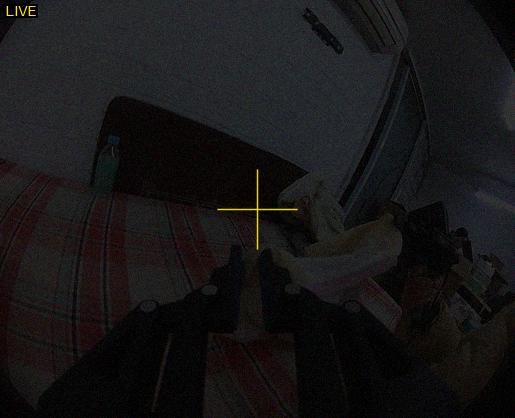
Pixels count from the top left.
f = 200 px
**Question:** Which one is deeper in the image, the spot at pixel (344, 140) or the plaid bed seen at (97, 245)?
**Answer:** spot at pixel (344, 140)

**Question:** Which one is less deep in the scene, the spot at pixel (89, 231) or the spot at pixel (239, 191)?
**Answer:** spot at pixel (89, 231)

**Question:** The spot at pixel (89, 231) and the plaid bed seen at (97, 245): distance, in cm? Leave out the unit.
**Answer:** 3.8

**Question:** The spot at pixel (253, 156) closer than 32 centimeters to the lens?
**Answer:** No

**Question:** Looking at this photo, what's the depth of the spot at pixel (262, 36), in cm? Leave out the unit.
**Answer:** 42.1

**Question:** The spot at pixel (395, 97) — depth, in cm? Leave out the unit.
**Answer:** 85.1

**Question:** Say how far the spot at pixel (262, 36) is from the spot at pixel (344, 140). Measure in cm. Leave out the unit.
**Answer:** 60.6

